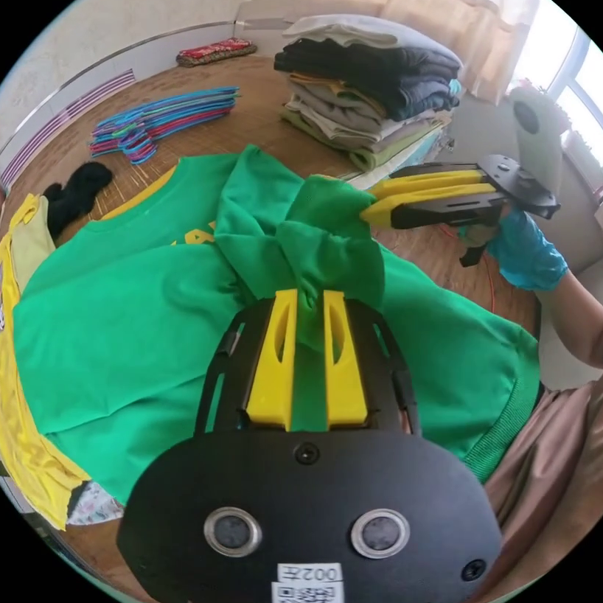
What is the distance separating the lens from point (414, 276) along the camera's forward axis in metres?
0.268

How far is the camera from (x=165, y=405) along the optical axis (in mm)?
201

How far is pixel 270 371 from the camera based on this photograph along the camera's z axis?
0.254 feet

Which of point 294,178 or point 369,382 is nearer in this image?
point 369,382

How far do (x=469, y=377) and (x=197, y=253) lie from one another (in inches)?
13.56

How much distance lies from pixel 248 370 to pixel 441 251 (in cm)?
136.4

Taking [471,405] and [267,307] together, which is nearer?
[267,307]

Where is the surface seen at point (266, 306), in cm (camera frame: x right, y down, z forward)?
(-1.8, 0.3, 10.8)

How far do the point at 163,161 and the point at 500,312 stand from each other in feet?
5.899

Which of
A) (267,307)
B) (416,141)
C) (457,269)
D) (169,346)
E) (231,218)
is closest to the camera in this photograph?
(267,307)

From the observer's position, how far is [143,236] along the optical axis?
0.867 ft

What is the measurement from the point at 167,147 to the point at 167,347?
49.9cm

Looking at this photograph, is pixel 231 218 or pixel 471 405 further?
pixel 231 218

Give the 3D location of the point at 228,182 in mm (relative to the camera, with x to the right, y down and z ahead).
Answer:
(-127, -200, 307)

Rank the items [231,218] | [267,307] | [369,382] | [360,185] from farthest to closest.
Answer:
[360,185] → [231,218] → [267,307] → [369,382]

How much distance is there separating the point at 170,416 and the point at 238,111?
764 millimetres

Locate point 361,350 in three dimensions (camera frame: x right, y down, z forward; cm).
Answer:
(2.5, 2.1, 8.3)

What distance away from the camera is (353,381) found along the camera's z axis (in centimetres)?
7.2

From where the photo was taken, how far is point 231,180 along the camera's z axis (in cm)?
30.9

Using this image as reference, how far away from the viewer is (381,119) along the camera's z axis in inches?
11.46

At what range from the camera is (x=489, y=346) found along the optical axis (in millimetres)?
182

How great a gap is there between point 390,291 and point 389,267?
0.157 ft

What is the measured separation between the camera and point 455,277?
1024 mm
